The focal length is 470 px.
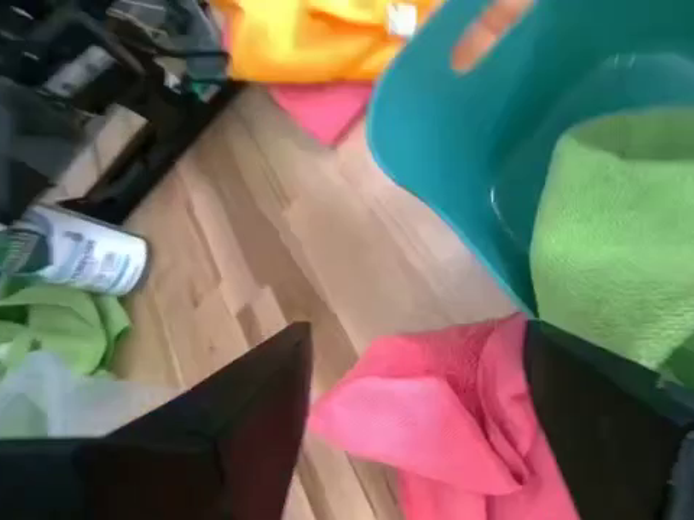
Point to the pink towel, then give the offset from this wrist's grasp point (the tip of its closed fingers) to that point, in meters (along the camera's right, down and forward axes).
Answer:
(437, 405), offset (0.030, 0.058, 0.138)

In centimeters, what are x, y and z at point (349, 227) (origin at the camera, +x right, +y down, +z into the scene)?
(0.3, -2.6, 37.8)

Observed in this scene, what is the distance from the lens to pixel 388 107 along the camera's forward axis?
0.236 metres

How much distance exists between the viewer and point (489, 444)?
24.9cm

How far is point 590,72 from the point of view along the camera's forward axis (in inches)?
11.13

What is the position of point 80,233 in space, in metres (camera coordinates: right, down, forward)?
(-0.252, -0.025, 0.463)

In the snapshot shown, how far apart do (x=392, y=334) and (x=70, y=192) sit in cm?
57.1

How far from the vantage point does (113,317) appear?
511mm

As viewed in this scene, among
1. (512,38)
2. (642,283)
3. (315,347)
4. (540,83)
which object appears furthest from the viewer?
(315,347)

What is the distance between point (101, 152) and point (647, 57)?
25.59 inches

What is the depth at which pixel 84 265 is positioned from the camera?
1.534ft

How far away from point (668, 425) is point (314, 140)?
0.400 meters

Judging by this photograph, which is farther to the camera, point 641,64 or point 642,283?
point 641,64

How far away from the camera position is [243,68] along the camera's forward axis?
17.25 inches

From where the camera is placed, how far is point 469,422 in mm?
247

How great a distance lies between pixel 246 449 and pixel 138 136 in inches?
23.21

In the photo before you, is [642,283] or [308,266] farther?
[308,266]

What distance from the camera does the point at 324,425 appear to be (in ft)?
0.895
